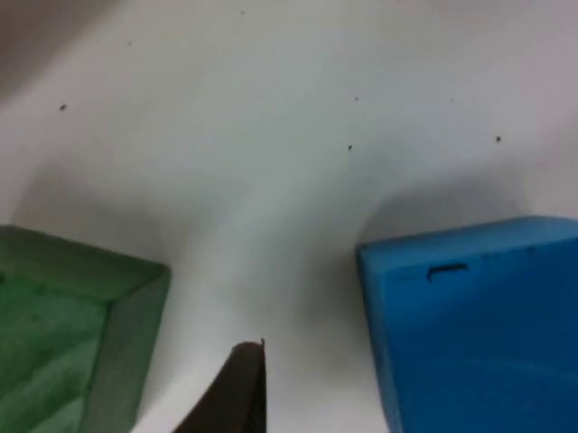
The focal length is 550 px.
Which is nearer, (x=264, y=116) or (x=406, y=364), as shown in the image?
(x=406, y=364)

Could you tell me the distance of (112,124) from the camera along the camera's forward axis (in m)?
0.158

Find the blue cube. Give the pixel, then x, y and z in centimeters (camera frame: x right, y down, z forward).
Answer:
(474, 326), at (3.8, 1.9, 11.2)

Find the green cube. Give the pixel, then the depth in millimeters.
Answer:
(73,335), 113 millimeters

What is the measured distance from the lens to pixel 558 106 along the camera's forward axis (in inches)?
6.20

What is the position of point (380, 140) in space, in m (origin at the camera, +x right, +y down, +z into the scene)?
(0.027, -0.026, 0.158)

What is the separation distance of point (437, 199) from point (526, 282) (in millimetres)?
52

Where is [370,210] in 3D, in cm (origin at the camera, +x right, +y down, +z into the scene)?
(2.4, -0.6, 15.9)

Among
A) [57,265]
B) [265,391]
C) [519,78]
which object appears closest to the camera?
[265,391]

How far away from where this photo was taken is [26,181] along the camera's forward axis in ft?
0.523

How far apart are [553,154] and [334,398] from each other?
0.094 meters

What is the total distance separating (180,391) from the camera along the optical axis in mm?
163

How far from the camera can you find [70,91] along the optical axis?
15.8 cm

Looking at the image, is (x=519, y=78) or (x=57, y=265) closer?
(x=57, y=265)

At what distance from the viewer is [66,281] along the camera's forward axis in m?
0.120

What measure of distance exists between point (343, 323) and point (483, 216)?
51mm

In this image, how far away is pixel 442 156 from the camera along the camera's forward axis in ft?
0.520

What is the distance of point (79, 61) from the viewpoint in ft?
0.516

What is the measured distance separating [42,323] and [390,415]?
0.084m
